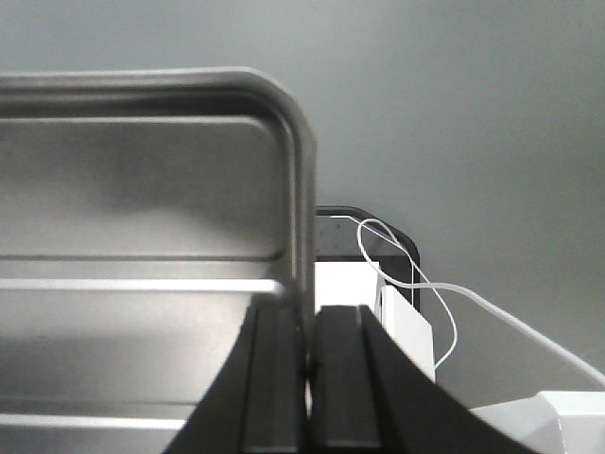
Operator: How far is the spot at (357,107) away from the spot at (341,101) in centimeters? A rough figure will do.
Robot: 3 centimetres
Operator: Report the depth value at the spot at (341,101). Answer in centimeters. A rough figure will do.
Robot: 93 centimetres
Operator: What's the as-the-crow-flies distance from the spot at (101,359) to the spot at (38,86) in centimeters? A rough figure will do.
Robot: 8 centimetres
Operator: Check whether the spot at (449,120) lies at a greater depth than the spot at (101,359). Answer yes or no.
Robot: yes
Operator: Need depth of the spot at (357,107) from the camera. Answer in centimeters. A rough figure will do.
Robot: 93 centimetres
